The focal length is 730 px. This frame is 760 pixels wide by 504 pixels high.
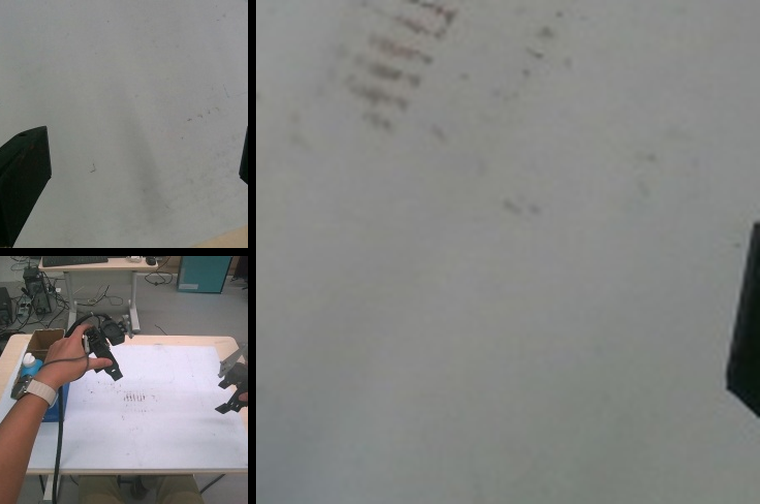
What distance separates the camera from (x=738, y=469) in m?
0.333

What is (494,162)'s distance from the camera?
31.9cm

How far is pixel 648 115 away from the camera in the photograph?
1.061ft

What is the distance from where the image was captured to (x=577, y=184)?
1.058 feet

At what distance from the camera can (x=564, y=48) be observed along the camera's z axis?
320 mm

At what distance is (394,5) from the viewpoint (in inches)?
12.32

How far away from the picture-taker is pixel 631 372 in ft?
1.076

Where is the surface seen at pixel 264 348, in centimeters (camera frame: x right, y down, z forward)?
(-10.9, 4.4, 31.5)

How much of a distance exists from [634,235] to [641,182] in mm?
23

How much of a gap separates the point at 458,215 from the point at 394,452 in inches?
4.25

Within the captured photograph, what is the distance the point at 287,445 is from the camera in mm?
318

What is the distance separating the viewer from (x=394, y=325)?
0.319 m

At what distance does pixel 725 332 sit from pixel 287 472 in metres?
0.198

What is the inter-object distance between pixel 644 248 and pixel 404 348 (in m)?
0.111

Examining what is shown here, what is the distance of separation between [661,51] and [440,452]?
0.645ft

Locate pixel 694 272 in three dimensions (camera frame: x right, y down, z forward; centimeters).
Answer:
(7.5, 0.8, 32.8)

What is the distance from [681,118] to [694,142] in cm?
1.1

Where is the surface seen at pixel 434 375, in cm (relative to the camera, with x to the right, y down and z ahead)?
(-3.3, 5.4, 32.2)
